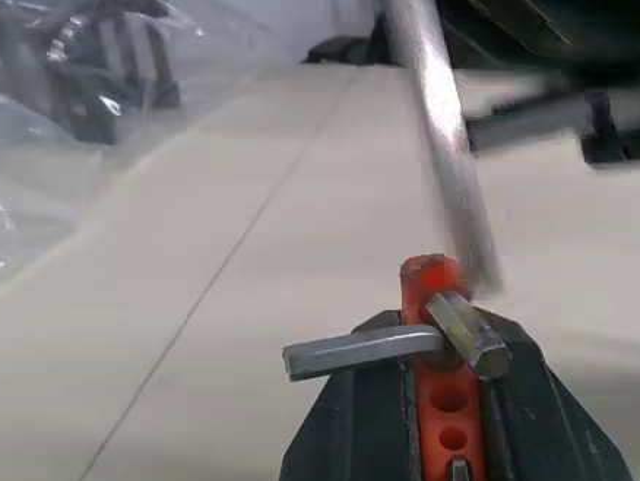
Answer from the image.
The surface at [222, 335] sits 0.289 metres from the camera.
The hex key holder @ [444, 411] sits 0.069 metres from the camera.
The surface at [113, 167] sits 0.456 metres from the camera.
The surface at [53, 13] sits 0.480 metres from the camera.
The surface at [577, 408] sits 0.065 metres from the camera.
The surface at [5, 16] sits 0.482 metres from the camera.
